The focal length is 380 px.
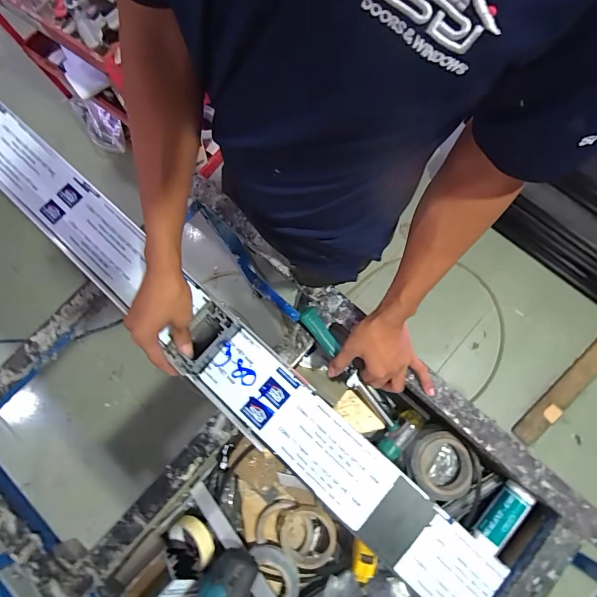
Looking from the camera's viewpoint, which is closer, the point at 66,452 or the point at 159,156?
the point at 159,156

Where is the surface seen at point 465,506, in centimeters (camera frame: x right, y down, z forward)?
(28.1, 35.0, 63.5)

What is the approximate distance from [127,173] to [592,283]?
190.1 centimetres

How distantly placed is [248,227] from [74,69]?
3.533 feet

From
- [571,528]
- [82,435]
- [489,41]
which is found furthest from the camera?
[82,435]

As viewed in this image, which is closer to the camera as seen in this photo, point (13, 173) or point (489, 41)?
point (489, 41)

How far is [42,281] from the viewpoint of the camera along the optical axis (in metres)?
1.534

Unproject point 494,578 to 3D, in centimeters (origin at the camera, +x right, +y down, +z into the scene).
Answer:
(25.9, 37.0, 50.0)

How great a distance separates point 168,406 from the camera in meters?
1.380

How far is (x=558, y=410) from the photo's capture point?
4.193 feet

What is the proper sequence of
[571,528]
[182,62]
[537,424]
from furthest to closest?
[537,424]
[571,528]
[182,62]

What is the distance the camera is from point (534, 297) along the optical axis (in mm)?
1393

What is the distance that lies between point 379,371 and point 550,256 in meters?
1.160

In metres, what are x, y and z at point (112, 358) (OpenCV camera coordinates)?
(-0.749, 0.243, 1.522)

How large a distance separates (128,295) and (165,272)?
0.573 ft

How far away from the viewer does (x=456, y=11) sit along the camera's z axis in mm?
185

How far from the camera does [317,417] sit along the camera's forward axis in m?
0.555

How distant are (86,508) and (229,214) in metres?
1.344

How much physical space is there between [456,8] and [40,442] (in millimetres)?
1656

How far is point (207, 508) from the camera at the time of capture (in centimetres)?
65.0

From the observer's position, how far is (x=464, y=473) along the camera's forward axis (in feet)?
2.100

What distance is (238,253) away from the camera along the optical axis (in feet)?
3.302

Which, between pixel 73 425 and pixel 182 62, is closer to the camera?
pixel 182 62
